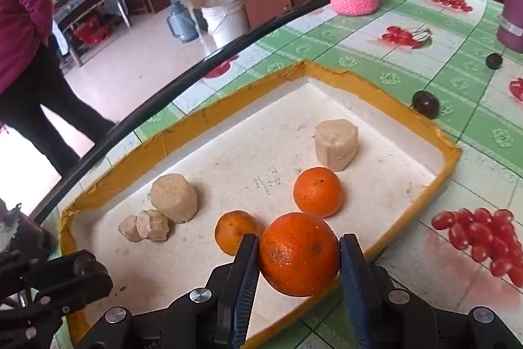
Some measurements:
Q1. Grasp planning: width of the orange at (299,248)? A rough figure will do. Reply in plain English.
A1. 32 millimetres wide.

Q2. In terms of distance to the camera, which is greater: the orange at (299,248) or the beige chunk at (335,139)? Reply in plain English.
A2. That's the beige chunk.

